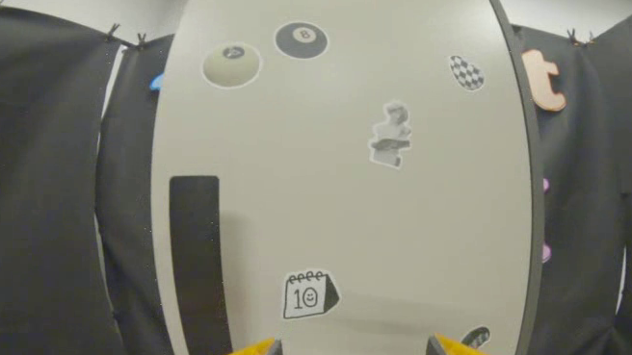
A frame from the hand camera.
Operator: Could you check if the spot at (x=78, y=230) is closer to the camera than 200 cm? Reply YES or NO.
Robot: YES.
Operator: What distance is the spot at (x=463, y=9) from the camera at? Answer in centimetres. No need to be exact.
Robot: The spot at (x=463, y=9) sits about 30 cm away.
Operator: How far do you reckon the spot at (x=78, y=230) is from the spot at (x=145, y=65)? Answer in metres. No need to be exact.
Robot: My estimate is 0.75 m.
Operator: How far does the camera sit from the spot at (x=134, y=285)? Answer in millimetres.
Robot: Depth: 940 mm.
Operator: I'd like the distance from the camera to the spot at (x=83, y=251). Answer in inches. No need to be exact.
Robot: 32 in, roughly.
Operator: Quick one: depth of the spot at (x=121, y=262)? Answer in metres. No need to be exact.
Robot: 0.94 m from the camera.
